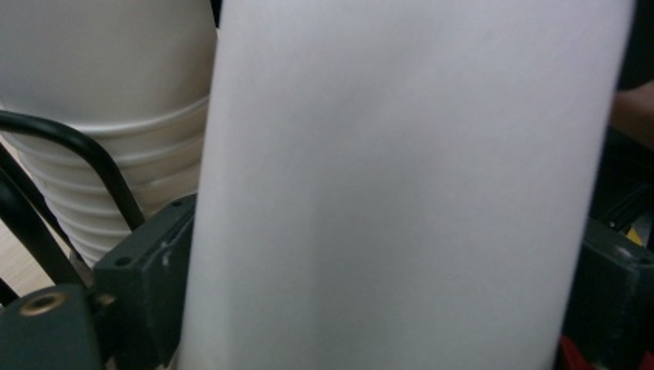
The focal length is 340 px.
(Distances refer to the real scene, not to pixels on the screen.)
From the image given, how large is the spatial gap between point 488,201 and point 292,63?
1.52 inches

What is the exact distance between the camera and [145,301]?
0.209ft

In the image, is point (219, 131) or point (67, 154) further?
point (67, 154)

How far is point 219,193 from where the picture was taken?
2.42 inches

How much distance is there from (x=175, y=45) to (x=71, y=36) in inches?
1.15

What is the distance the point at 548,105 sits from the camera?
0.172 feet

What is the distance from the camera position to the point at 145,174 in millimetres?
132

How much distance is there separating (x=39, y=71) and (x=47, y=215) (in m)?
0.102

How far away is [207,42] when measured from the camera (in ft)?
0.425

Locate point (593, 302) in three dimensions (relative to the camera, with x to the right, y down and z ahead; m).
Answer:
(0.052, 0.023, 0.065)

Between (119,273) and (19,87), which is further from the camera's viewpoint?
(19,87)

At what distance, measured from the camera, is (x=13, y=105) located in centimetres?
10.9

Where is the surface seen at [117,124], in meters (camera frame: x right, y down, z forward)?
(-0.072, -0.021, 0.115)

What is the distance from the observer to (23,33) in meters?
0.096

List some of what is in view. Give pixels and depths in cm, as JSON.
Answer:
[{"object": "cup wall", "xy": [401, 191], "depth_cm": 5.6}]

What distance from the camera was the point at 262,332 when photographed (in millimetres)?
62

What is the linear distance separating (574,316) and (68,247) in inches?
10.20

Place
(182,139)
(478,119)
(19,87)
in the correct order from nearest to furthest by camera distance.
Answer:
1. (478,119)
2. (19,87)
3. (182,139)
